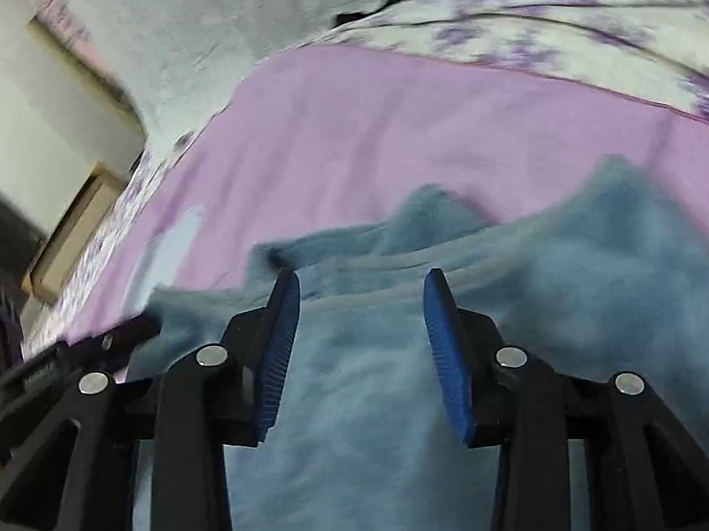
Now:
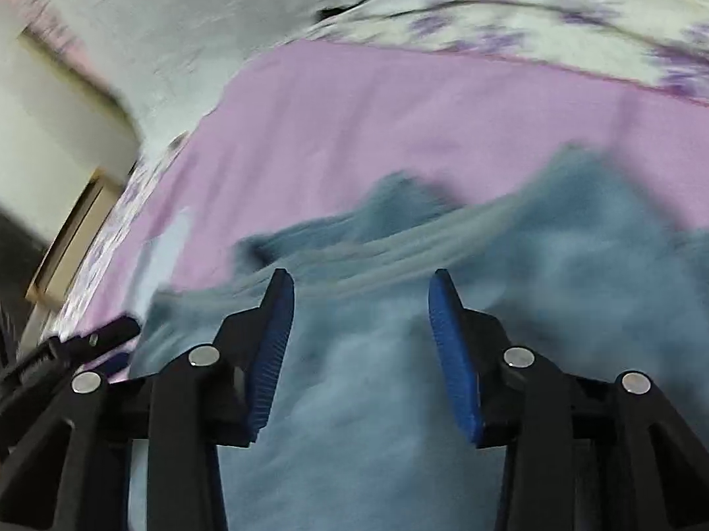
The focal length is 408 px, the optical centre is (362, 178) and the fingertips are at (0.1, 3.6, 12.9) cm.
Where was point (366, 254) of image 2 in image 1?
[396, 266]
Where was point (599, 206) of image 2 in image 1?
[636, 228]
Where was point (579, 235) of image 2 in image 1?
[615, 255]
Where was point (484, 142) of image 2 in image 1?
[517, 158]
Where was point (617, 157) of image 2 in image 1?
[653, 180]
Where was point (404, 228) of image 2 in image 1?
[439, 242]
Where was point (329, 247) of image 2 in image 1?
[356, 257]
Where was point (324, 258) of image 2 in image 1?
[350, 269]
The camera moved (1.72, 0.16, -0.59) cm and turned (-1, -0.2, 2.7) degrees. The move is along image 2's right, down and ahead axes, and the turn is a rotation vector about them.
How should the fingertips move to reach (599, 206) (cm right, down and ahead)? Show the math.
In image 1: (636, 228)
Lens distortion: too large to triangulate
Depth ≈ 11.4 cm
Right of the camera ≈ 7.6 cm
Down from the camera ≈ 0.9 cm
From the fingertips = (right, down, depth) - fingertips = (7.6, 0.9, 11.4) - (0.1, 3.6, 12.9) = (7.5, -2.7, -1.5) cm
Between the fingers? no
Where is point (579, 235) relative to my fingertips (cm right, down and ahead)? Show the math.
In image 1: (615, 255)
Lens distortion: too large to triangulate
Depth ≈ 11.7 cm
Right of the camera ≈ 7.0 cm
Down from the camera ≈ 1.8 cm
From the fingertips = (right, down, depth) - fingertips = (7.0, 1.8, 11.7) - (0.1, 3.6, 12.9) = (6.9, -1.8, -1.2) cm
Between the fingers? no
